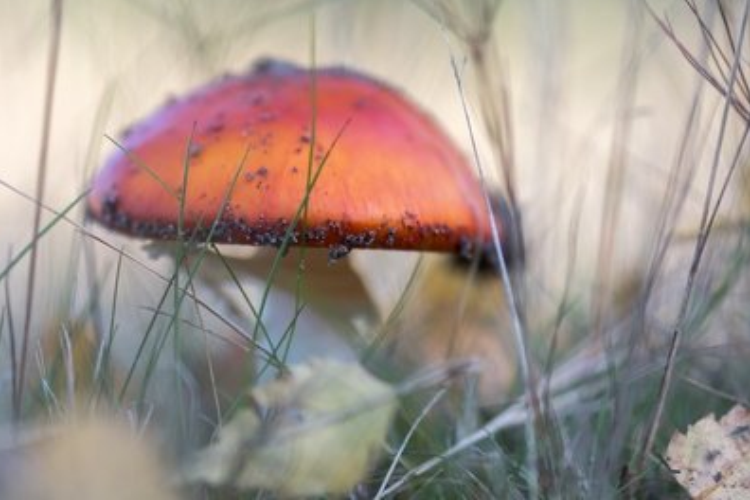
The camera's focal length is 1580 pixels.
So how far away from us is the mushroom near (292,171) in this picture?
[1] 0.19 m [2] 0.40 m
[2] 0.40 m
